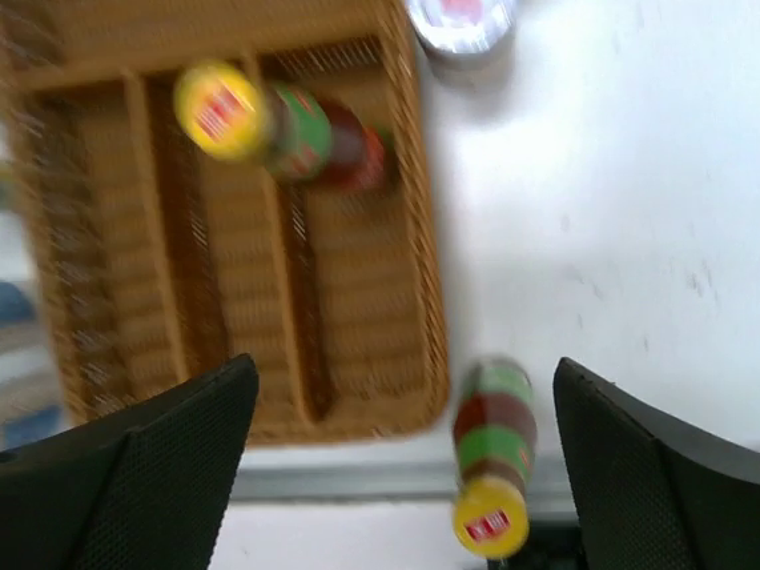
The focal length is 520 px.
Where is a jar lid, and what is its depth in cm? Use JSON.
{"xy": [459, 20], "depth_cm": 27.8}
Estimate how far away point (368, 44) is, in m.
0.344
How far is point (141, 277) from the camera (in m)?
0.424
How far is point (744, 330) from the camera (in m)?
0.376
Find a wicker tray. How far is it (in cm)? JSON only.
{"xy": [181, 263], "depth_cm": 38.1}
